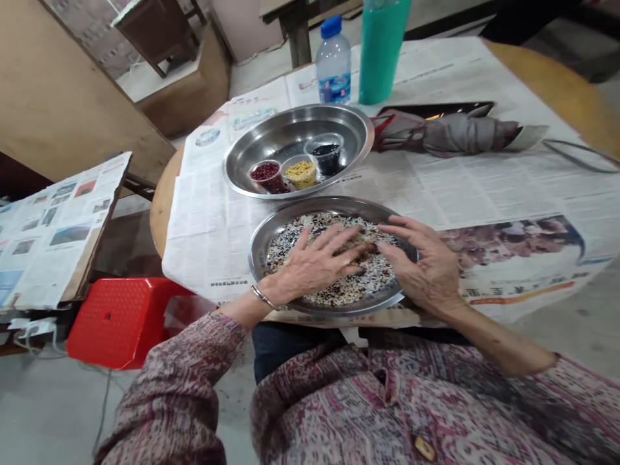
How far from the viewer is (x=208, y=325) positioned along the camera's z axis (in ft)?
0.763

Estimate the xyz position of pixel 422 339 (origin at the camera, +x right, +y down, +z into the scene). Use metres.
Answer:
(0.159, 0.211, 0.363)

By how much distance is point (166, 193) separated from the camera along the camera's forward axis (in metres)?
0.528

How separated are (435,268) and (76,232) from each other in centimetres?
114.5

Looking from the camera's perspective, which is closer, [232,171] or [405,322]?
[405,322]

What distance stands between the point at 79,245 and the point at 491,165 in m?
1.161

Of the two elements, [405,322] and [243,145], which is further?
[243,145]

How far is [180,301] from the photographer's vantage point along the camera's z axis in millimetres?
940

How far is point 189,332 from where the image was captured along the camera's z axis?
0.222m

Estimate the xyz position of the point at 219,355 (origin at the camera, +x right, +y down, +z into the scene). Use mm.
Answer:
(-104, 195, 222)

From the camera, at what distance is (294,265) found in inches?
12.61

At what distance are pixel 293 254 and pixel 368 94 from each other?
468 mm

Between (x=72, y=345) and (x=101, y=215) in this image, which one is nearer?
(x=72, y=345)

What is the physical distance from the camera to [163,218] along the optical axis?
48.0 centimetres

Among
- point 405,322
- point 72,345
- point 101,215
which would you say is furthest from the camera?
point 101,215

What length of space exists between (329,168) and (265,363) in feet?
1.578

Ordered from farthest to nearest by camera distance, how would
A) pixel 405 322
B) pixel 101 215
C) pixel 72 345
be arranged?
pixel 101 215 > pixel 72 345 > pixel 405 322

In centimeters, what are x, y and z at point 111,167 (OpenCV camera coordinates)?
(-91.7, -42.0, 76.8)

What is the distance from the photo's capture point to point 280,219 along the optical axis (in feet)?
1.256

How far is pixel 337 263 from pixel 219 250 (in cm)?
24.0

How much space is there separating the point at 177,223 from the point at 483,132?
0.590m

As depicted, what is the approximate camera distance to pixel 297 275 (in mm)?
303

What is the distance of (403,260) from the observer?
0.288 meters
